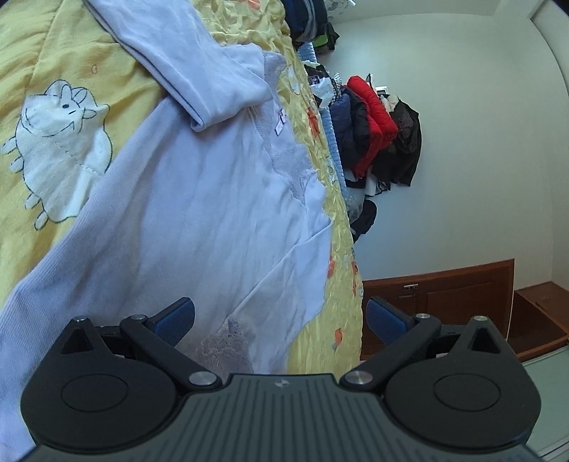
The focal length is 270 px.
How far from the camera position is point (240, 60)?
0.784ft

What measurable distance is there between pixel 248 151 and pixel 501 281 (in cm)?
271.7

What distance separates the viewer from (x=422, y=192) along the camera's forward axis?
206.0 centimetres

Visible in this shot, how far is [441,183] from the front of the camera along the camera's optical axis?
1.980 metres

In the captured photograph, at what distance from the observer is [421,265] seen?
2.168 metres

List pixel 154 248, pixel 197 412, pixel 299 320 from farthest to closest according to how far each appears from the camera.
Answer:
pixel 299 320
pixel 154 248
pixel 197 412

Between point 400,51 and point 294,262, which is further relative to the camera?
point 400,51

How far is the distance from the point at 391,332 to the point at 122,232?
0.135 metres

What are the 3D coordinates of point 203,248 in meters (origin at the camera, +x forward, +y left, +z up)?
(0.183, 0.055, -0.009)

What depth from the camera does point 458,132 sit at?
1828 mm

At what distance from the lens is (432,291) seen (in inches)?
84.90

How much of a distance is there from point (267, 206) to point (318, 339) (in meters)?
0.264

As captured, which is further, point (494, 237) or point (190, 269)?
point (494, 237)

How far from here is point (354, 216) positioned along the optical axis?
1.867m

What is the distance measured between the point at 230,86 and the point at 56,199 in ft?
0.544

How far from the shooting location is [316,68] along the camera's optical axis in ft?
2.416

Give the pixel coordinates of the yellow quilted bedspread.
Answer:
(53, 71)

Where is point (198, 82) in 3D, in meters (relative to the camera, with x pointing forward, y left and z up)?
(0.161, 0.059, 0.109)
